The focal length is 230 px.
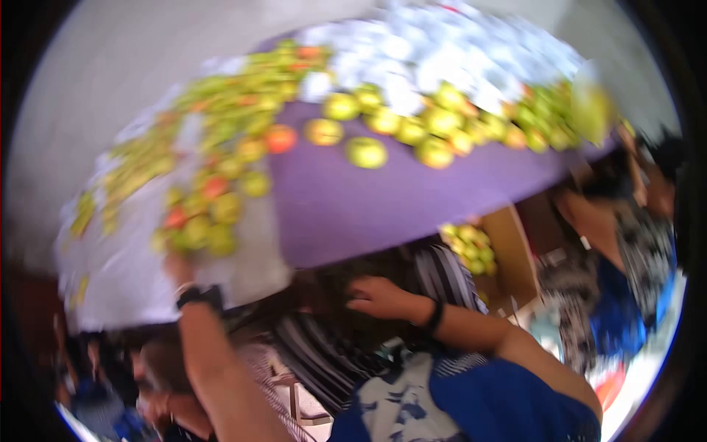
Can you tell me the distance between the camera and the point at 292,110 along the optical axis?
0.518m

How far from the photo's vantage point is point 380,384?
29.3cm

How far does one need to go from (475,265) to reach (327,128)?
691 millimetres

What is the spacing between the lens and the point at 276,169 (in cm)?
45.6

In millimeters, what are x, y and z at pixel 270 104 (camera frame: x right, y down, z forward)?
(-194, -290, 498)

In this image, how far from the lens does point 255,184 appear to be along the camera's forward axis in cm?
45.2

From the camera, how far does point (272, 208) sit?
43.8cm

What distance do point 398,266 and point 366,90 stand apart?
0.526 meters

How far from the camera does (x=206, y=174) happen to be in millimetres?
444

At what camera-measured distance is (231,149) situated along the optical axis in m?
0.472

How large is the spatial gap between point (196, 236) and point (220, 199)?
99 mm

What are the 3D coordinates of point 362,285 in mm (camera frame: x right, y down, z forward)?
(28, 118, 388)

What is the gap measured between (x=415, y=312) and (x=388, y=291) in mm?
56

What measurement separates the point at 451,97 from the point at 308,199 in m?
0.385

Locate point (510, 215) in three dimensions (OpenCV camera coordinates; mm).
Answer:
(527, -13, 586)

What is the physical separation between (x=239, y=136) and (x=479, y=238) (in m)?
0.861

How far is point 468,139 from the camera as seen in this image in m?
0.409

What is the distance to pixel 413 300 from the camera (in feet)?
1.081
